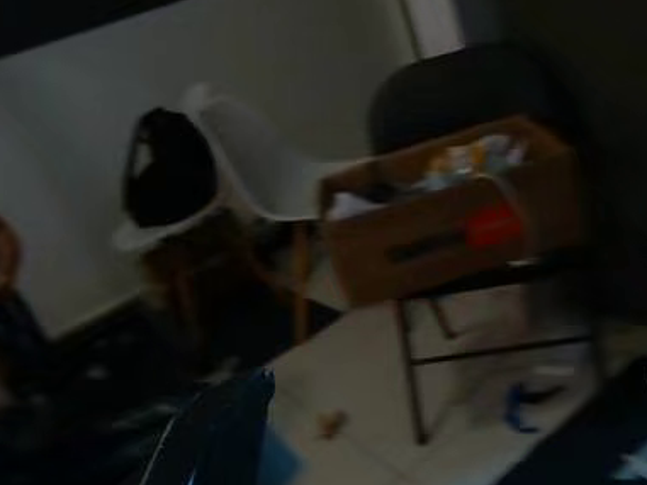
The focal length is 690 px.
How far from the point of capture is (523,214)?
1.109 m

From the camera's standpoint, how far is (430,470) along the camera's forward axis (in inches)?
49.45

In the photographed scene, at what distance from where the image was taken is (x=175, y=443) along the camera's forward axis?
84 mm

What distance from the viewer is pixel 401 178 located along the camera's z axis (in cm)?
136.6

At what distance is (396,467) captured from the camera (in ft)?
4.286

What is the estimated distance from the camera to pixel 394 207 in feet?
3.669

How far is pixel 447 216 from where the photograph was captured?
1.118 meters

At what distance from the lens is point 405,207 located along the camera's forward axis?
111.7cm

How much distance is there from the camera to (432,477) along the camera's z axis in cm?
123.4
